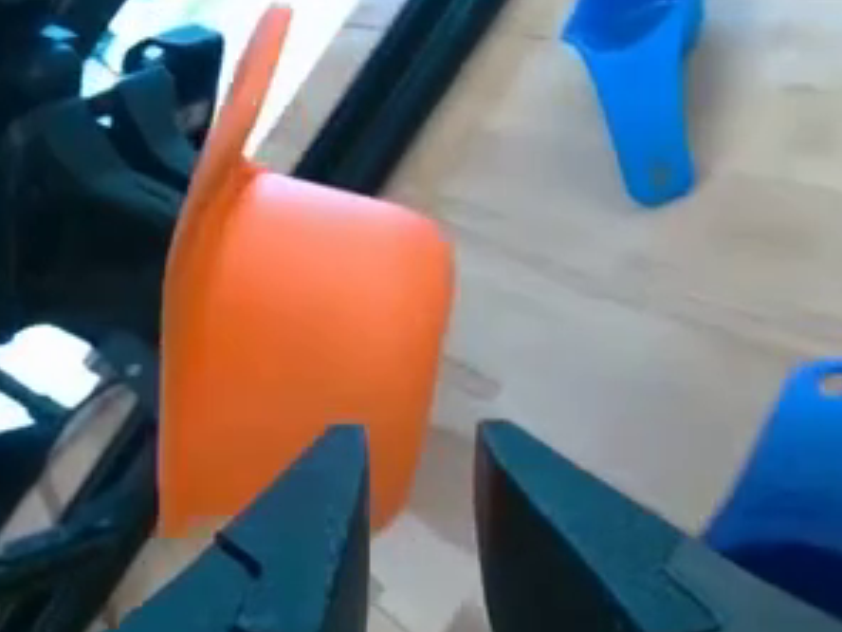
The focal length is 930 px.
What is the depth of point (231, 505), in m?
0.181
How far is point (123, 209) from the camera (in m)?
0.229
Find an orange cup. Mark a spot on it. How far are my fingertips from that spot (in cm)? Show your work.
Where the fingertips would meet: pixel (430, 459), depth ≈ 10.9 cm
Orange cup: pixel (308, 269), depth ≈ 17.1 cm
Forward = object depth - fingertip depth = 17.1 - 10.9 = 6.2 cm
Right of the fingertips ≈ -1.6 cm
Down from the fingertips ≈ -2.5 cm
Total distance = √(forward² + right² + down²) = √(6.2² + (-1.6)² + (-2.5)²) = 6.9 cm
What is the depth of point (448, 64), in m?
0.559
